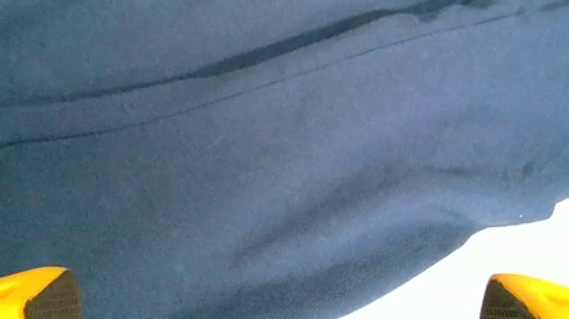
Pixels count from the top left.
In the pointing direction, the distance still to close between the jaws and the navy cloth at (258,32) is 11.1 cm.
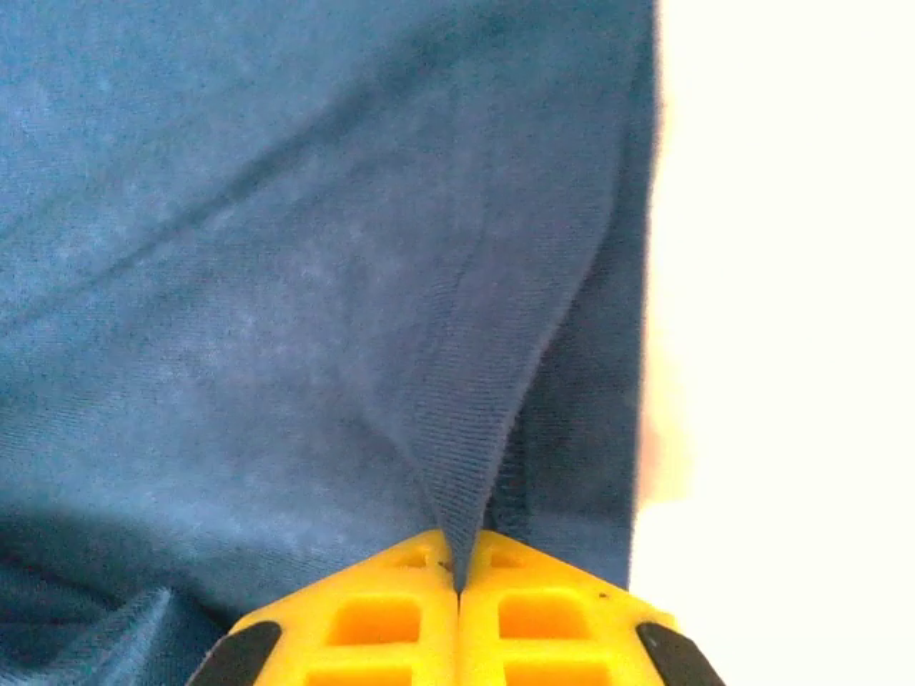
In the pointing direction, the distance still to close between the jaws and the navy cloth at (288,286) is 3.3 cm.
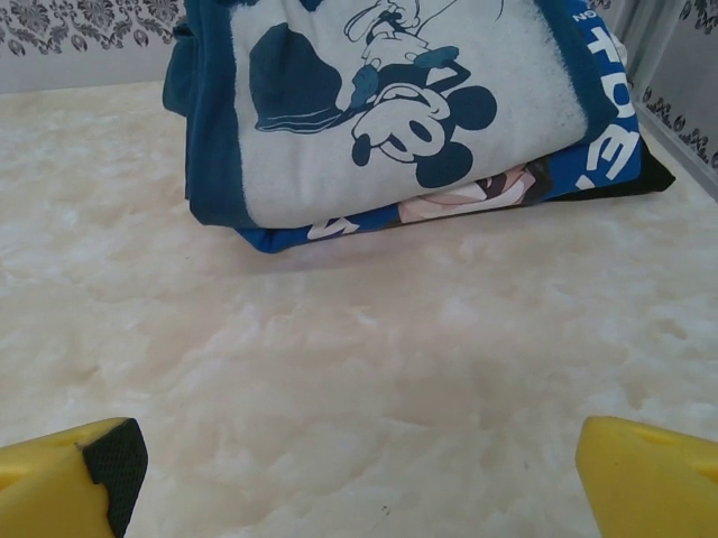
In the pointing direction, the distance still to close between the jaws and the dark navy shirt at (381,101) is 17.1 cm.
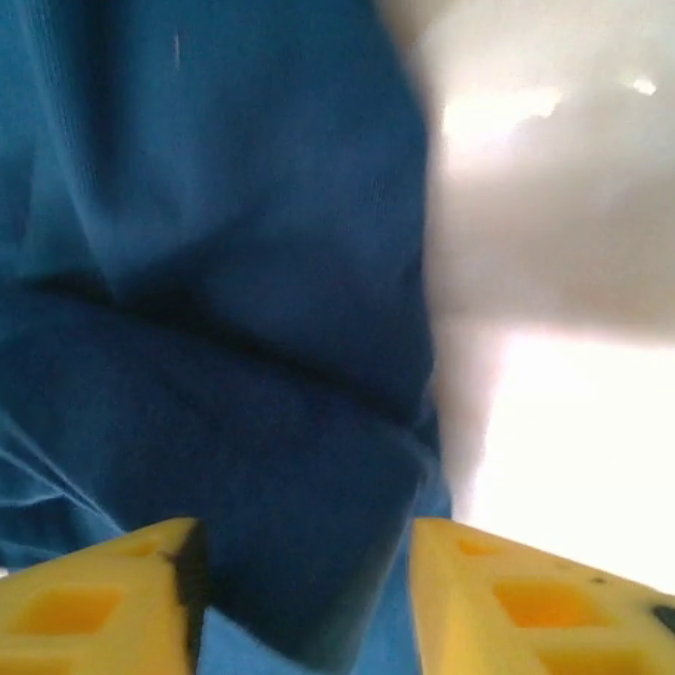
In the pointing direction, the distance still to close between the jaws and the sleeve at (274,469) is 1.6 cm.
